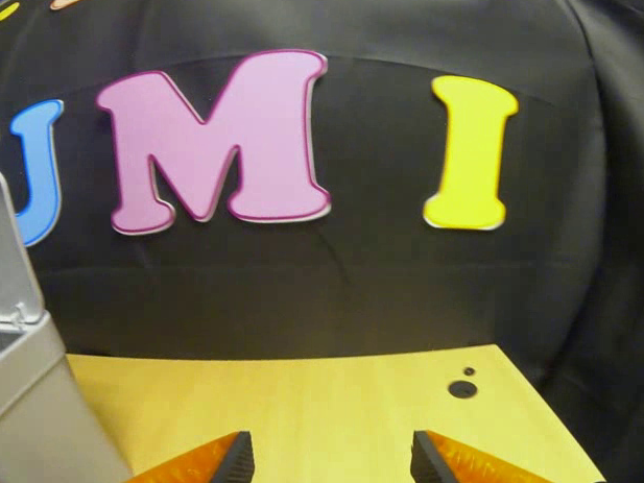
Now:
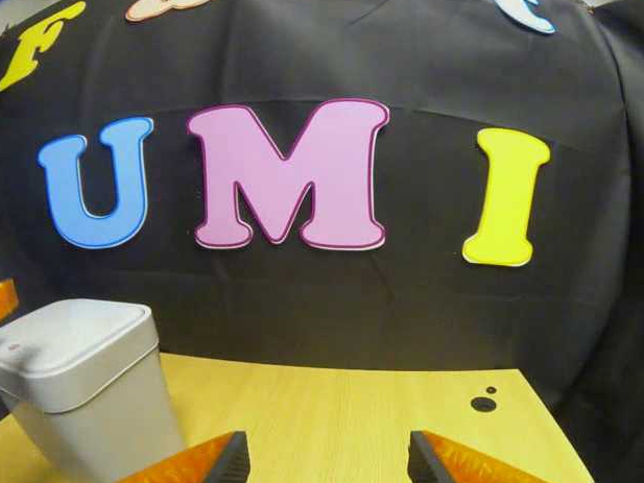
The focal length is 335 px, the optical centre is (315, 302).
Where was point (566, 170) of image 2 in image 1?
[535, 123]
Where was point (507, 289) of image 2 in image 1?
[478, 256]
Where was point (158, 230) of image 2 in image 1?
[74, 221]
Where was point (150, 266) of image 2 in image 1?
[70, 263]
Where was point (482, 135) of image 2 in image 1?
[438, 83]
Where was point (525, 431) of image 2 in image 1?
[513, 417]
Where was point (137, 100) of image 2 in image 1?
[49, 84]
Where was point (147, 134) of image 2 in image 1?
[57, 116]
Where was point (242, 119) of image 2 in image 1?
[155, 84]
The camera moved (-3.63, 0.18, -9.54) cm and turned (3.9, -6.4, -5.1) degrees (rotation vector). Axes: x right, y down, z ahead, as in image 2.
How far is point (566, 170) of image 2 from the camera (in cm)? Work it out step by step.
Match in image 1: (535, 123)
Lens distortion: too large to triangulate
Depth by eye ≈ 53.0 cm
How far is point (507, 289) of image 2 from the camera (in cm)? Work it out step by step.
Match in image 1: (478, 256)
Lens distortion: too large to triangulate
Depth by eye ≈ 64.5 cm
